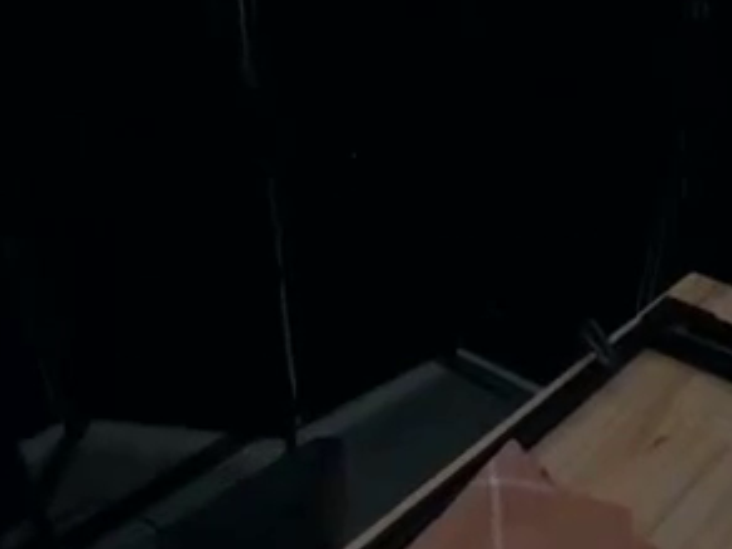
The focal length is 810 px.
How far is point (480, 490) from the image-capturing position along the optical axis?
615mm

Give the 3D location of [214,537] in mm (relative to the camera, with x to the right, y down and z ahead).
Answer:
(-14, 24, 75)

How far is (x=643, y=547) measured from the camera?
1.786 feet

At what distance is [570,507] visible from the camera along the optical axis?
60.9cm

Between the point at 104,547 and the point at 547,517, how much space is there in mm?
1350

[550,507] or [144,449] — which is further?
[144,449]

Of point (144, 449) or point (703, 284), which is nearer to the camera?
point (703, 284)

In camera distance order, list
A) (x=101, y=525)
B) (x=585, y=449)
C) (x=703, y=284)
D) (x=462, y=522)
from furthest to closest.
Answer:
(x=101, y=525), (x=703, y=284), (x=585, y=449), (x=462, y=522)

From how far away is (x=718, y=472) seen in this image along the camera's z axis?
65.7cm

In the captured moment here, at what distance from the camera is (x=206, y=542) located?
0.074 metres

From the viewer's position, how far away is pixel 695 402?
2.434 ft

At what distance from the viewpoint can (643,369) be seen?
79.1 centimetres

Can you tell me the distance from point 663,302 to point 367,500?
3.533 ft

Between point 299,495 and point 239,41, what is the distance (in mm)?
1511

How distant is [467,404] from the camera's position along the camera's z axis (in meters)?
2.063

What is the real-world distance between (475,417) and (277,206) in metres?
0.748

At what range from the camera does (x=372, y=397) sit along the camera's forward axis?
6.824 feet

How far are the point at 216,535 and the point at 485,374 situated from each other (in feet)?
6.974

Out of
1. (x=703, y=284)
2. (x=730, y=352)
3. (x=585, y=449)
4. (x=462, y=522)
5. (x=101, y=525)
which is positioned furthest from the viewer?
(x=101, y=525)

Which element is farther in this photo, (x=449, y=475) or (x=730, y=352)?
(x=730, y=352)

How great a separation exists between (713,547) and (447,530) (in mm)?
209

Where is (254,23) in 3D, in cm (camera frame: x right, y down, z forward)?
(-19.0, -44.1, 151.4)

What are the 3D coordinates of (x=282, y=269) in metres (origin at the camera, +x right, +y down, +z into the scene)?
(-0.170, -0.008, 1.753)
